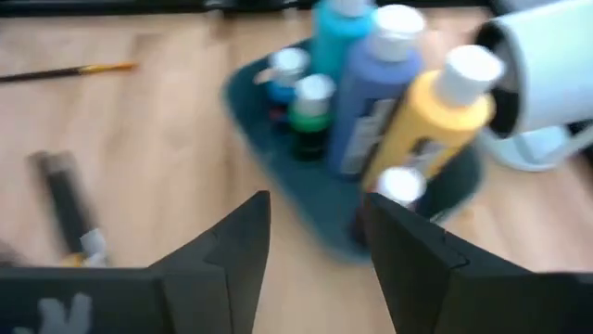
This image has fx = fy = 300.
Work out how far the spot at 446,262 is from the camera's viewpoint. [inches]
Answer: Approximately 2.4 inches.
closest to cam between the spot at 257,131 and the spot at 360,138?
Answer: Pretty sure it's the spot at 360,138.
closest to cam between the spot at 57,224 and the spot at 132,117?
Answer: Pretty sure it's the spot at 57,224.
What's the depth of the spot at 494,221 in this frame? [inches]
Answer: About 11.5 inches from the camera.
